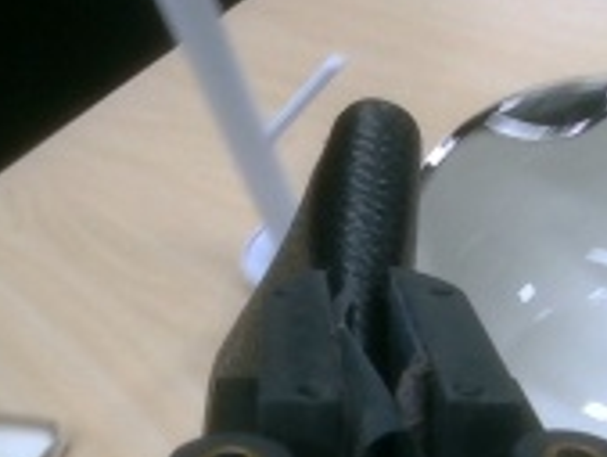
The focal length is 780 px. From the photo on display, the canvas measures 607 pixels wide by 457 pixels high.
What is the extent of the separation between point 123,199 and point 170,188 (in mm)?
32

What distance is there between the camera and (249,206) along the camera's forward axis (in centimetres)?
45.4

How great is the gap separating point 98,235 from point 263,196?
0.492 feet

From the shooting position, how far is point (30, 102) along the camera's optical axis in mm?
1037

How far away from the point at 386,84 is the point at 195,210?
0.483 feet

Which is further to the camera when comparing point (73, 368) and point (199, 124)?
point (199, 124)

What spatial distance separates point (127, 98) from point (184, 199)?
6.14 inches

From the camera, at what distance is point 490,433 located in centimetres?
7.5

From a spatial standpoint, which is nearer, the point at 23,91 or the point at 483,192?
the point at 483,192

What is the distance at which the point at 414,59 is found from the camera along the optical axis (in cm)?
51.7

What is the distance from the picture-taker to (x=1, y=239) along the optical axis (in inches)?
19.96

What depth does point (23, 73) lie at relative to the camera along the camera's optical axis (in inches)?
40.30

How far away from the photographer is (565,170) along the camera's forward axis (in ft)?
0.833

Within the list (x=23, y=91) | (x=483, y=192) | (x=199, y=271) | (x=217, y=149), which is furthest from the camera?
(x=23, y=91)

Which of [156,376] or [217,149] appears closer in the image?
[156,376]

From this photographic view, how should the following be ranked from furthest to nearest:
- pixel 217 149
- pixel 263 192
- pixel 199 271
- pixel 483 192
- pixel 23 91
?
pixel 23 91 → pixel 217 149 → pixel 199 271 → pixel 263 192 → pixel 483 192

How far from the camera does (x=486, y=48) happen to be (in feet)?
1.648

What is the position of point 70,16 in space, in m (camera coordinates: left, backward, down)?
(0.313, -1.055, -0.282)

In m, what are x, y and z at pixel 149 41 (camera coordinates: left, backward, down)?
(0.227, -1.158, -0.272)

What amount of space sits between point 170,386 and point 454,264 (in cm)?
17.5

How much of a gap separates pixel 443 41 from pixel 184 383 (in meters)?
0.290

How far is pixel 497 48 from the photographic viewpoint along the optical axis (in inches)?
19.63

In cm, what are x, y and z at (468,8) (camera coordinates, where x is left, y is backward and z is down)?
(-11.2, -54.4, -14.8)
